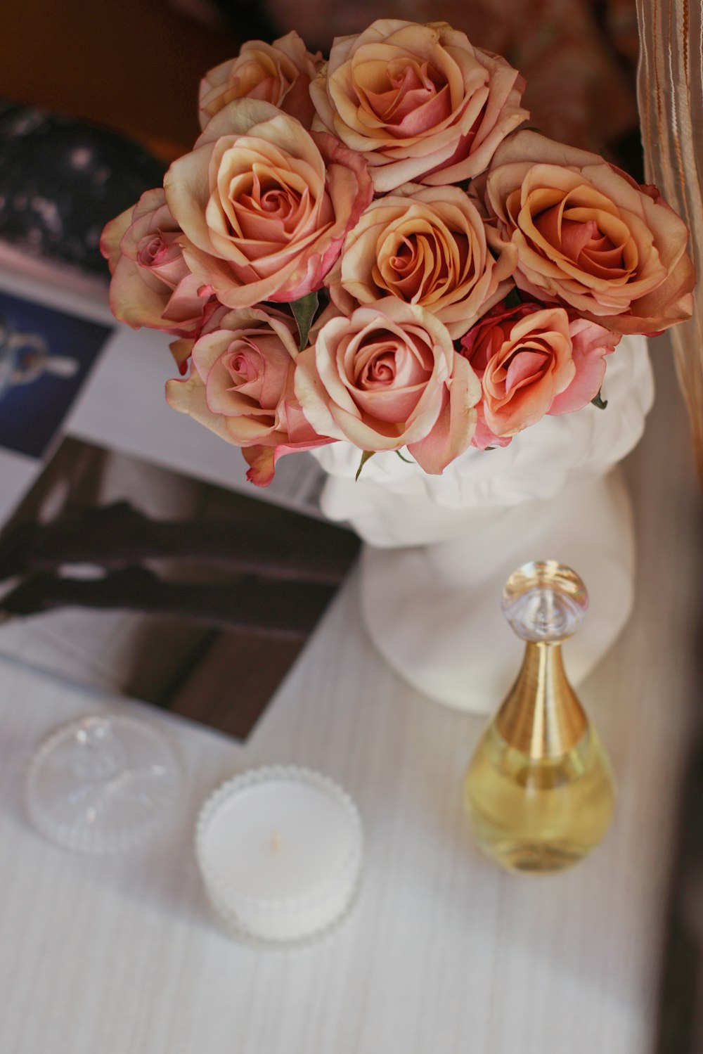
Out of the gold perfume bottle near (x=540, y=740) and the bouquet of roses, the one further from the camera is the gold perfume bottle.
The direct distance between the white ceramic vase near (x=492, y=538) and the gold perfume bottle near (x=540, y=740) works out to 121mm.
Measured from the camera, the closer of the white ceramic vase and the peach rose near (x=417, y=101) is the peach rose.
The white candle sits 722mm from the camera.
